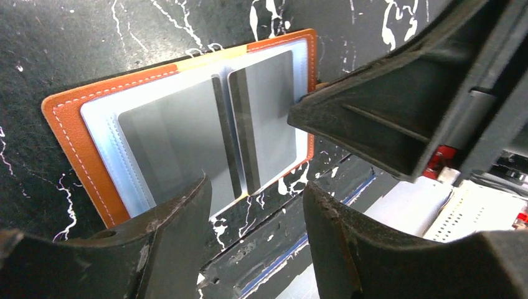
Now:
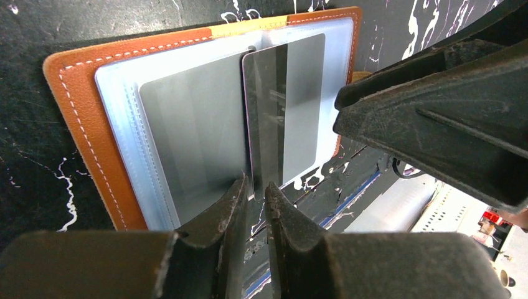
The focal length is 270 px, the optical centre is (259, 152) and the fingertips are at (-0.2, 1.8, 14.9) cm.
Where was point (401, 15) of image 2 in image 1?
[372, 29]
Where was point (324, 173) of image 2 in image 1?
[310, 178]
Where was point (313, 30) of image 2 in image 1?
[271, 53]
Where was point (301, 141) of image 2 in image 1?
[274, 148]
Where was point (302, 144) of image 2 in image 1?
[276, 150]
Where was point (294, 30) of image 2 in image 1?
[254, 55]
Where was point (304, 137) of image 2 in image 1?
[276, 144]
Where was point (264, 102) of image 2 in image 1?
[235, 117]
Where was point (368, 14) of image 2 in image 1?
[334, 32]
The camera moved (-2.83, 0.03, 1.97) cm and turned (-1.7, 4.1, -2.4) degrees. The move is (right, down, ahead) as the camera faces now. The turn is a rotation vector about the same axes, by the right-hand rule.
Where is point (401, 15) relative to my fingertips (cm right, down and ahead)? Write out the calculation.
Match in image 1: (372, 29)
Lens distortion: small
With the camera's turn undone = (372, 29) rotated by (1.7, -4.1, 2.4) degrees = (356, 27)
Disparity in x = 356 − 401 = -45 px
Pixels from centre = 356 − 259 = 97 px
Depth = (focal length × move right − pixels from centre × move ahead) ÷ disparity = (270 × (-2.83) − 97 × 1.97) ÷ (-45) = (-764.1 − 191.09) ÷ (-45) = -955.19 ÷ (-45) = 21.2 cm
Right of the camera ≈ 11.3 cm
Down from the camera ≈ -10.8 cm
Offset = (right, down, depth) − fingertips = (11.3, -10.8, 21.2) − (-0.2, 1.8, 14.9) = (11.5, -12.6, 6.3) cm
Is that point where the fingertips would close? no
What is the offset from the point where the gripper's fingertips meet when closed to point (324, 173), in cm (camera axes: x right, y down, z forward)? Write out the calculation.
Match in image 1: (310, 178)
Lens distortion: small
With the camera's turn undone = (310, 178) rotated by (1.7, -4.1, 2.4) degrees = (289, 171)
Disparity in x = 289 − 324 = -35 px
Pixels from centre = 289 − 259 = 30 px
Depth = (focal length × move right − pixels from centre × move ahead) ÷ disparity = (270 × (-2.83) − 30 × 1.97) ÷ (-35) = (-764.1 − 59.1) ÷ (-35) = -823.2 ÷ (-35) = 23.5 cm
Right of the camera = (x − centre x) × depth ÷ focal length = (324 − 259) × 23.5 ÷ 270 = 5.7 cm
Down from the camera = (y − centre y) × depth ÷ focal length = (173 − 152) × 23.5 ÷ 270 = 1.8 cm
Offset = (right, down, depth) − fingertips = (5.7, 1.8, 23.5) − (-0.2, 1.8, 14.9) = (5.9, 0.0, 8.6) cm
Is that point where the fingertips would close? no
